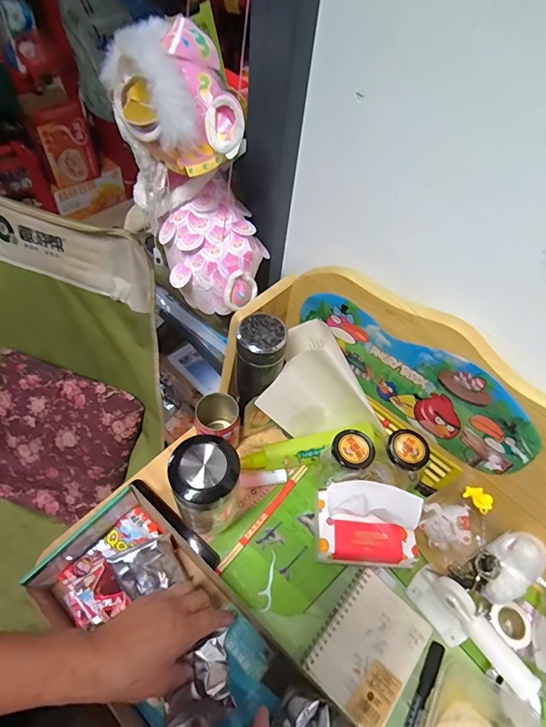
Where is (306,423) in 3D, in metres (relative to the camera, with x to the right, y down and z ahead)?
(0.051, 0.091, 0.622)

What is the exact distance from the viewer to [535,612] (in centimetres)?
52.8

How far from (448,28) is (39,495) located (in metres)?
1.19

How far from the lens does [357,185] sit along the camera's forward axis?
0.56 metres

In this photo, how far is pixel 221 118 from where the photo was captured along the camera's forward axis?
16.64 inches

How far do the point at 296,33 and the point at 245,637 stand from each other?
2.077ft

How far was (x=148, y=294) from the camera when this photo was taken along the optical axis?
29.99 inches

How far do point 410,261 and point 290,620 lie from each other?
533 millimetres

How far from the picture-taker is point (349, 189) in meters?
0.56

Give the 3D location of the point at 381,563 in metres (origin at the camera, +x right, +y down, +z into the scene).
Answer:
(0.139, 0.256, 0.522)

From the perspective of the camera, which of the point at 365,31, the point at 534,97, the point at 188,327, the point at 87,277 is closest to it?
the point at 365,31

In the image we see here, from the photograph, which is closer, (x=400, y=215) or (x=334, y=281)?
(x=334, y=281)

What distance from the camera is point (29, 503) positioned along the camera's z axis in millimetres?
1022

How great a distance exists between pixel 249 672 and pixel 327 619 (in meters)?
0.11

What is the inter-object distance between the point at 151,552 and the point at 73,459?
598 mm

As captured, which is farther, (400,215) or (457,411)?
(400,215)

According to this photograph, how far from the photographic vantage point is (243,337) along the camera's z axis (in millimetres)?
508

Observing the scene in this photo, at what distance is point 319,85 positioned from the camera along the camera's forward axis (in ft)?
1.44

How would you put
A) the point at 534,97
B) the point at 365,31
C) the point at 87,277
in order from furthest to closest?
the point at 87,277 → the point at 534,97 → the point at 365,31

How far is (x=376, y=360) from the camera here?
1.788ft

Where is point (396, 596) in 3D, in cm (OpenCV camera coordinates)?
(16.0, 30.1, 52.8)

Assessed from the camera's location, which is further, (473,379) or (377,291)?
(377,291)

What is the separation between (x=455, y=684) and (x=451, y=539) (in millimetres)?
166
